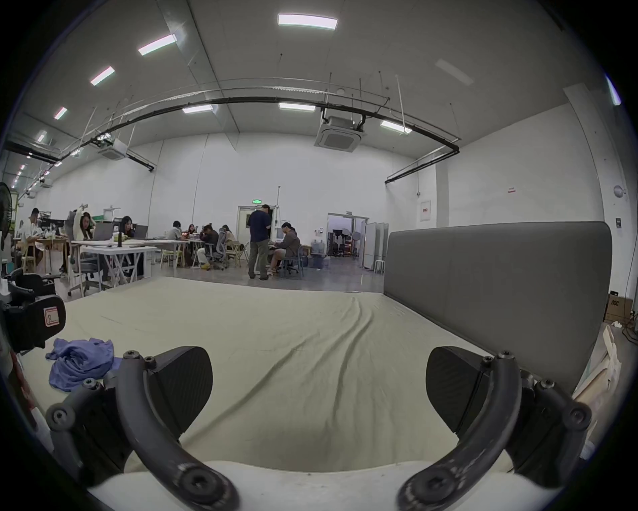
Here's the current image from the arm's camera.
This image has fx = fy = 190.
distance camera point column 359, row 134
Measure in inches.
About 140.9in.

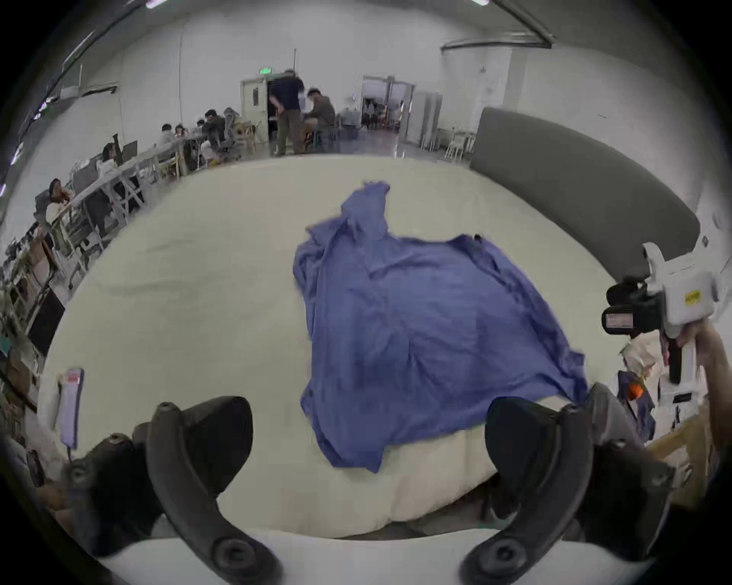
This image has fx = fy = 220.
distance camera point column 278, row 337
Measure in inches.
About 10.7in.

